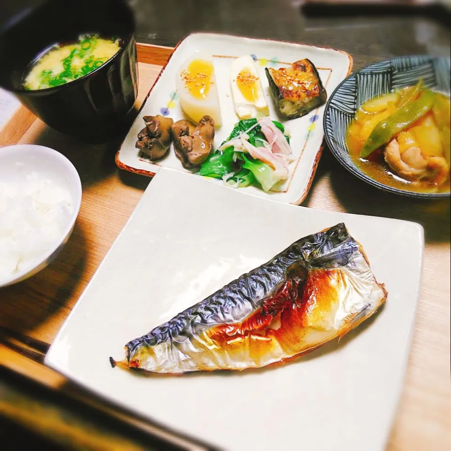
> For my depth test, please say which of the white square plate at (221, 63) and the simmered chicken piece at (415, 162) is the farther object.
white square plate
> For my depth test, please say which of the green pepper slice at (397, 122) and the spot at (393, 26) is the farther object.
spot at (393, 26)
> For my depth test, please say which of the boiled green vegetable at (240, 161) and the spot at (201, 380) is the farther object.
boiled green vegetable at (240, 161)
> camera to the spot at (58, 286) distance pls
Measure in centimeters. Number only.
41.2
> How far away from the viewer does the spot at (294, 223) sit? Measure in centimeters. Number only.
39.7
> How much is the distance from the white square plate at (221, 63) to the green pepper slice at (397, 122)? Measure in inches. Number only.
7.6
